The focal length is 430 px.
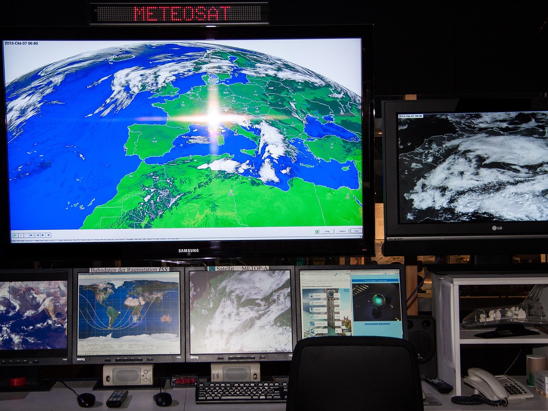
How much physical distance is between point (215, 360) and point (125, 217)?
2.49 feet

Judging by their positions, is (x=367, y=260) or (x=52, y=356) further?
(x=367, y=260)

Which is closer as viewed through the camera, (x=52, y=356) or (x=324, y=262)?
(x=52, y=356)

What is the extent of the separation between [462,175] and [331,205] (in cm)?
59

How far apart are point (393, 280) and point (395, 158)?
1.80ft

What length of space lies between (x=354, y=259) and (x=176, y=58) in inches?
51.6

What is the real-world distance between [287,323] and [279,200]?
1.81 feet

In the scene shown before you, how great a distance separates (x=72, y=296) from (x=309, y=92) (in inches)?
56.0

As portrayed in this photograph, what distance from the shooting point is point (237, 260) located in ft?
7.16

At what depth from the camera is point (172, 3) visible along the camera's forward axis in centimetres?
205

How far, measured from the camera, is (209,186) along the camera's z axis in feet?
6.52

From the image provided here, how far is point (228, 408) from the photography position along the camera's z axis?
166cm

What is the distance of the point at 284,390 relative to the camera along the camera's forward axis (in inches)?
68.1

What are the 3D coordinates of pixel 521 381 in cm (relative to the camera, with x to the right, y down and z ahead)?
(111, 79, 198)

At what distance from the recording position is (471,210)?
6.48 feet

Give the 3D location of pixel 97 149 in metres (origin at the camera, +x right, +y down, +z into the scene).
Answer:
(-0.81, -0.26, 1.95)

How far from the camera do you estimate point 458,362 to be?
1.81 m

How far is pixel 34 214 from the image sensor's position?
76.7 inches

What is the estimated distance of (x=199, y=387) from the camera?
1.74 meters

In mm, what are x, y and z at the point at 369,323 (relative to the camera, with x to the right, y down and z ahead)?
(424, 523, 1929)
